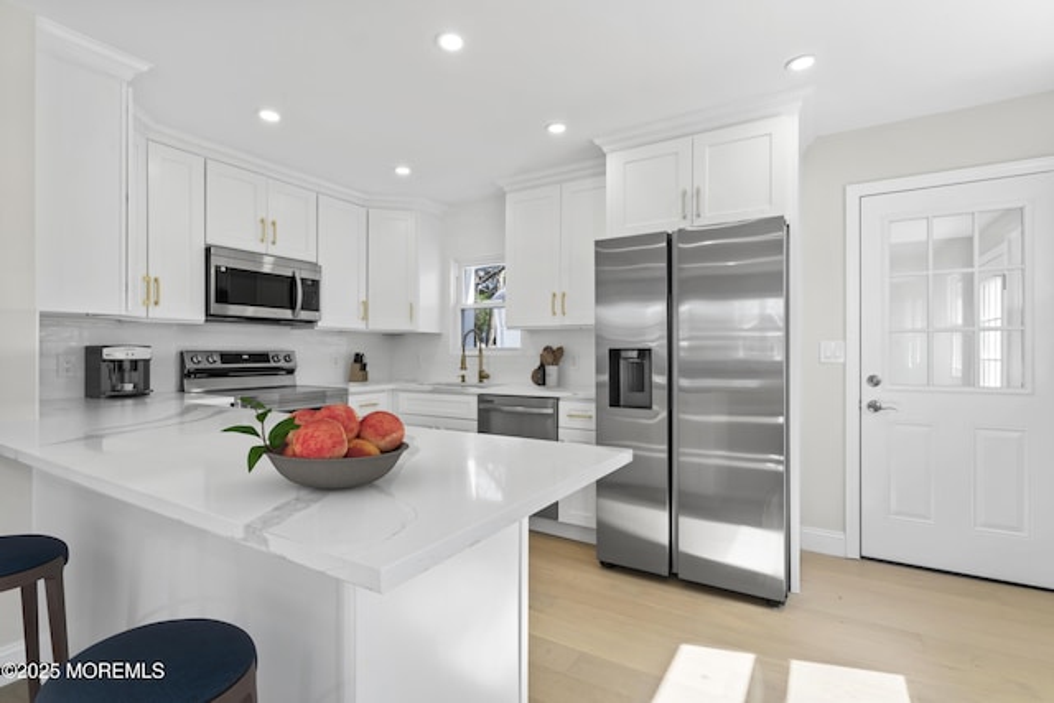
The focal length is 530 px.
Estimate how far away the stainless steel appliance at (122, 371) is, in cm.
274.8
